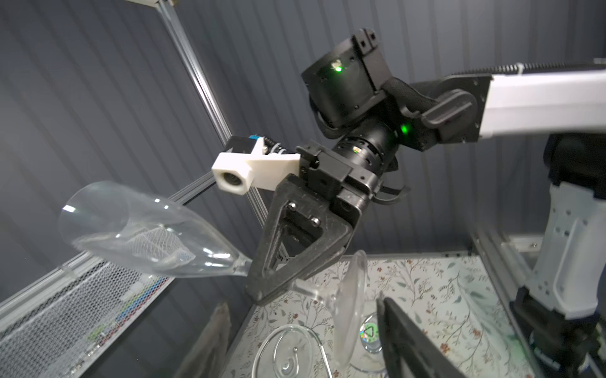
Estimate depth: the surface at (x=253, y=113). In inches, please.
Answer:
Measured from the camera, the surface at (x=253, y=113) is 28.4 in away.
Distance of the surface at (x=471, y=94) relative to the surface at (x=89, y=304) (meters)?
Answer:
The Euclidean distance from the surface at (x=89, y=304) to the surface at (x=471, y=94) measures 0.590 m.
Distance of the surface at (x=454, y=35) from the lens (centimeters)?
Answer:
In camera coordinates, the surface at (x=454, y=35) has a depth of 47.6 cm.
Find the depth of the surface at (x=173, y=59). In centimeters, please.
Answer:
The surface at (x=173, y=59) is at a depth of 66.5 cm.
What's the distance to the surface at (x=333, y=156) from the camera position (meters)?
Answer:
The surface at (x=333, y=156) sits 0.156 m from the camera.
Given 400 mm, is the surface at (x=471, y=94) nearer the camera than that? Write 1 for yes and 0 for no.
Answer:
1
